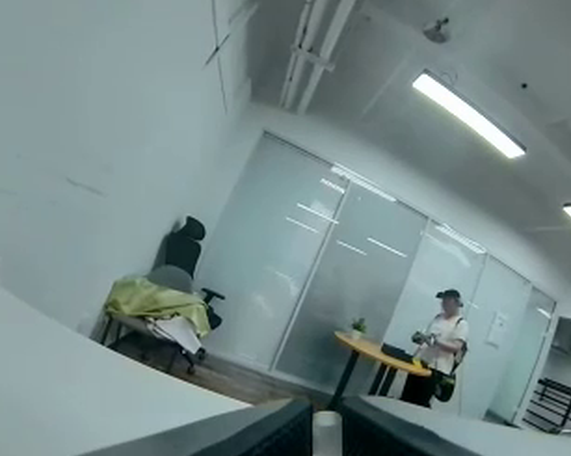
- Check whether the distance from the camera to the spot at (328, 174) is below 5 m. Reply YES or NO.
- YES
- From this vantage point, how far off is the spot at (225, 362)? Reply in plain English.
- 2.44 m, roughly.
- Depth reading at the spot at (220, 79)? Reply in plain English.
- That's 1.80 m.
